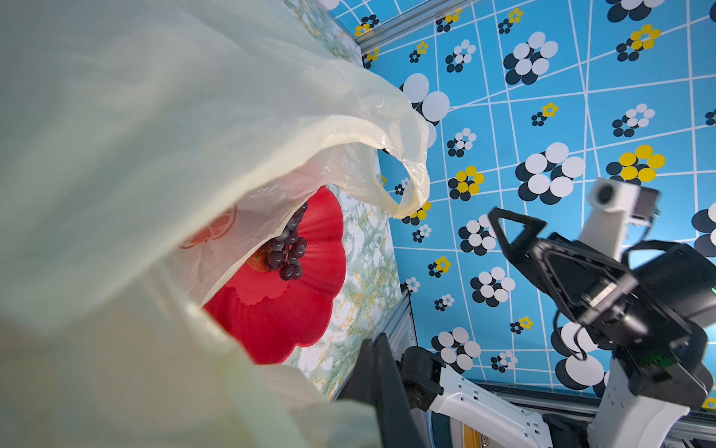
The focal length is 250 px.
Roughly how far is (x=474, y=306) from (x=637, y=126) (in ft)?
1.80

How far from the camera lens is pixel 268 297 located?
0.33 meters

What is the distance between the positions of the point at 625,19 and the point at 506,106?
264mm

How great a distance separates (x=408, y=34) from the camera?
2.339 ft

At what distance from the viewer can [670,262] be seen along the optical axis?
260 millimetres

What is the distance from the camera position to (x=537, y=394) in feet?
2.22

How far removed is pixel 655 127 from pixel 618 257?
0.51 m

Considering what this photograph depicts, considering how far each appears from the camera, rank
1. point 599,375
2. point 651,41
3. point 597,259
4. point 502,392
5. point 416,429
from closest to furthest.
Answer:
point 416,429 < point 597,259 < point 651,41 < point 599,375 < point 502,392

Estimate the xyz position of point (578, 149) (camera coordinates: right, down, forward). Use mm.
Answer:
(482, -129, 593)

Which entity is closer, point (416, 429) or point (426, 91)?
point (416, 429)

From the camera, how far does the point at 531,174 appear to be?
638 mm

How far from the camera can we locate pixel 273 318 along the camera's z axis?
1.048ft

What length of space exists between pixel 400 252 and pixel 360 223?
0.862 ft

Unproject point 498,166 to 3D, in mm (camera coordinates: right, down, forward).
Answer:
(331, -102, 667)

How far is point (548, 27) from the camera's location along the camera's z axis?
58.8 cm

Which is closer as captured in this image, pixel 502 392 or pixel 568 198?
pixel 568 198

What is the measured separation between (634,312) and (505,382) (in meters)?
0.58

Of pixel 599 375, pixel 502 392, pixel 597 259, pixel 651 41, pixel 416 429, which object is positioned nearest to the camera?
pixel 416 429

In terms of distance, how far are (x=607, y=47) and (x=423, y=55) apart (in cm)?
41.4

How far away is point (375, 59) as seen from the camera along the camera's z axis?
0.76 m

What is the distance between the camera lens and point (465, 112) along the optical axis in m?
0.68

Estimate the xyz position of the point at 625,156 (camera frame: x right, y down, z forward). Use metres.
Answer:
(0.561, -0.105, 0.559)

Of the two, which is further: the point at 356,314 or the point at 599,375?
the point at 599,375
